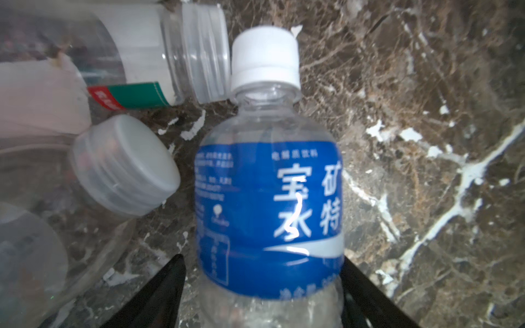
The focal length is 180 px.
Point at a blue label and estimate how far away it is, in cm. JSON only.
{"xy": [268, 195], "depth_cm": 5.5}
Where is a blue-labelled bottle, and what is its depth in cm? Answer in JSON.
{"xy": [268, 163], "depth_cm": 5.6}
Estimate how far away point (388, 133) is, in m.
0.12
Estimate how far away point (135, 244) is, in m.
0.12
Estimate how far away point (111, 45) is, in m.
0.07
